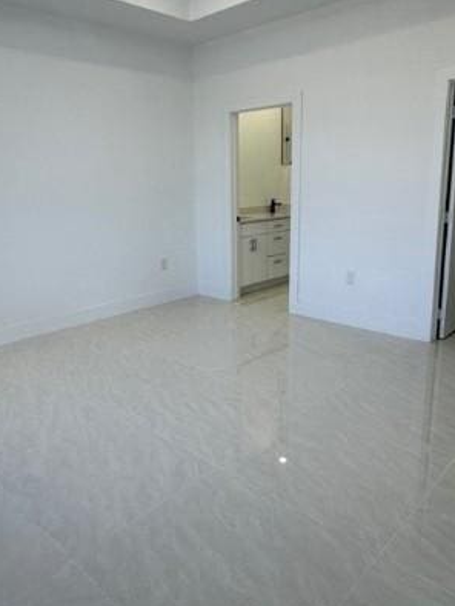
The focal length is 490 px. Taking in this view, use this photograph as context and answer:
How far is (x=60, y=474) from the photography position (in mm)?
2295

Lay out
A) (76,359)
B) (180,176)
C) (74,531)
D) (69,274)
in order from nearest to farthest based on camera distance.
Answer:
(74,531) < (76,359) < (69,274) < (180,176)

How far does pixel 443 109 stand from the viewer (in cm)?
370

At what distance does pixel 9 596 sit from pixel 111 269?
3378mm

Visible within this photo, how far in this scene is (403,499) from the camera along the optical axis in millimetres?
2222

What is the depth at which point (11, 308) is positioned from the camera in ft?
13.2

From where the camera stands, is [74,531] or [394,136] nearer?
[74,531]

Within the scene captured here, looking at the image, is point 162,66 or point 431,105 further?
point 162,66

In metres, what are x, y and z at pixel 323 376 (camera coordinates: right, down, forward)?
(0.65, 0.50, 3.48)

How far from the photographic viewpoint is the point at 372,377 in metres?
3.46

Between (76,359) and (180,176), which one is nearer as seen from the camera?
(76,359)

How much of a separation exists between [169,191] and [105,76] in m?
1.31

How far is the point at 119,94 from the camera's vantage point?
4.44 meters

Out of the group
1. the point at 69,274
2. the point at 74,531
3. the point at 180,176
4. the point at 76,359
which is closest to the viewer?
the point at 74,531

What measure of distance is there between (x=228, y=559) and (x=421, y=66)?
11.9 ft

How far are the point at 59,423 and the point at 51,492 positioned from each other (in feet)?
2.09

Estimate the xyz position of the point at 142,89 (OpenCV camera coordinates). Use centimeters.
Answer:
(-86, -211, 463)

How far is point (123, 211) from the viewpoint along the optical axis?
4699 millimetres

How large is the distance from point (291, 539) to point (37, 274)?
3.14 meters

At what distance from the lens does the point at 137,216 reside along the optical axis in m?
4.83

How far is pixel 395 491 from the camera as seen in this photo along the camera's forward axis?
2.27m

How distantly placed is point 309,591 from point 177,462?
888 millimetres

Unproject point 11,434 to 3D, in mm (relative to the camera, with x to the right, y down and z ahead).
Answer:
(-1207, 722, 2637)
